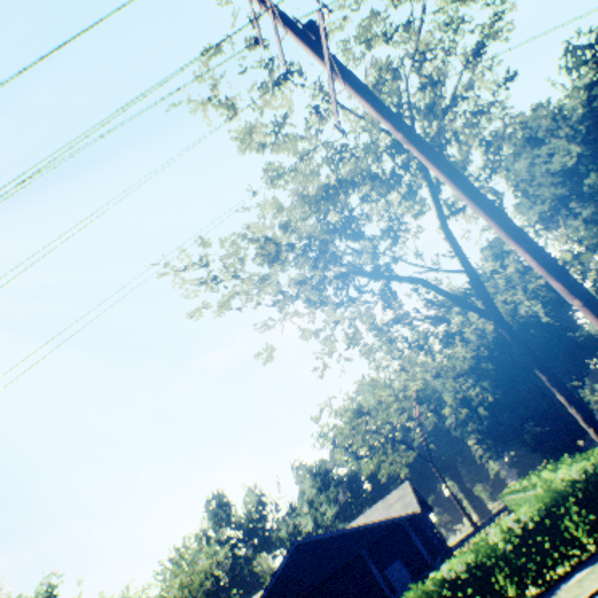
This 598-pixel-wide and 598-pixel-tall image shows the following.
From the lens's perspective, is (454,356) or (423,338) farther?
(454,356)

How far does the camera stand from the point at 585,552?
15580mm

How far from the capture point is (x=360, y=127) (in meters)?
22.0

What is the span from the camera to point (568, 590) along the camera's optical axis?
13.8m

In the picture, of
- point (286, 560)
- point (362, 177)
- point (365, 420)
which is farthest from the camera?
point (365, 420)

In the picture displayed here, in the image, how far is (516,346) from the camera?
2136cm

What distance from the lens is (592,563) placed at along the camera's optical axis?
14.6 metres

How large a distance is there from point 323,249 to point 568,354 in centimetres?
4389

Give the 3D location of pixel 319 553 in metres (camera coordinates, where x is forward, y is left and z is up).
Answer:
(25.95, -1.07, -12.79)

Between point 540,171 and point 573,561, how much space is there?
163ft

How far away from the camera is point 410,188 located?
2158 centimetres

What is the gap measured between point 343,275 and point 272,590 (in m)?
16.2

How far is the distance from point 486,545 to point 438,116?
57.1 ft

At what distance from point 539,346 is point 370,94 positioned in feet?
182

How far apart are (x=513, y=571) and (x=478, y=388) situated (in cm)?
4227

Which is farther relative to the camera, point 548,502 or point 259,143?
point 259,143

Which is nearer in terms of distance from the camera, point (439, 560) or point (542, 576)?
point (542, 576)

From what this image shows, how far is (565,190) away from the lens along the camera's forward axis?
56.1 metres

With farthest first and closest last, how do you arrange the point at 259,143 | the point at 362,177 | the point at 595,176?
the point at 595,176 → the point at 362,177 → the point at 259,143

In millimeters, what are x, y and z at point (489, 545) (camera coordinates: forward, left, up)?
(16556, -6239, -8018)

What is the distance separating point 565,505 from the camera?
640 inches

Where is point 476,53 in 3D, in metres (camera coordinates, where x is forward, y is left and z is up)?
(21.38, -7.56, 10.39)

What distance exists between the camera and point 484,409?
59428 mm
